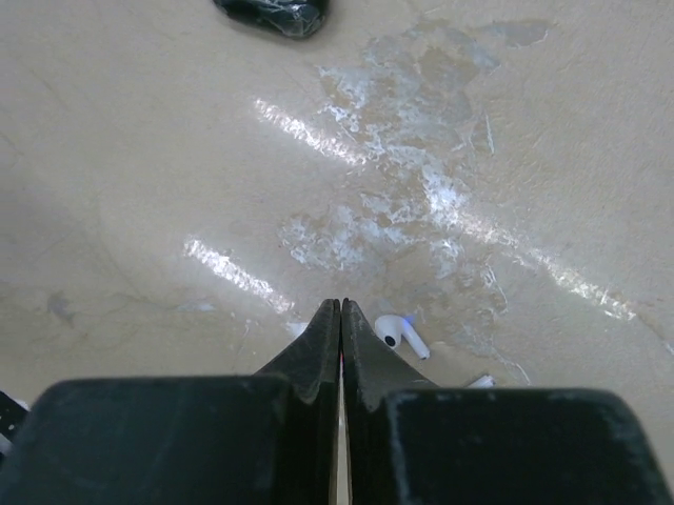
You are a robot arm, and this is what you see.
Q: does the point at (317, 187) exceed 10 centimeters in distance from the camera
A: yes
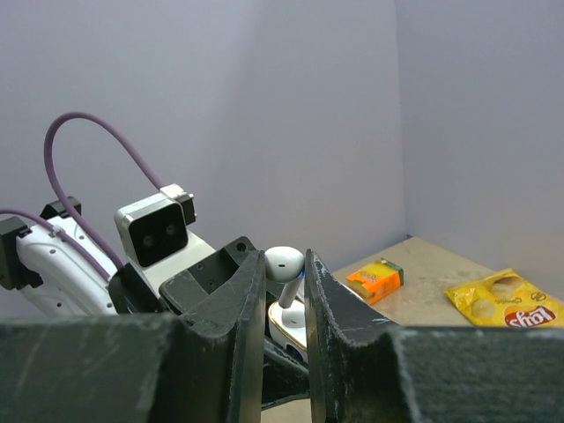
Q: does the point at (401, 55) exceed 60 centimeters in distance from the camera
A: yes
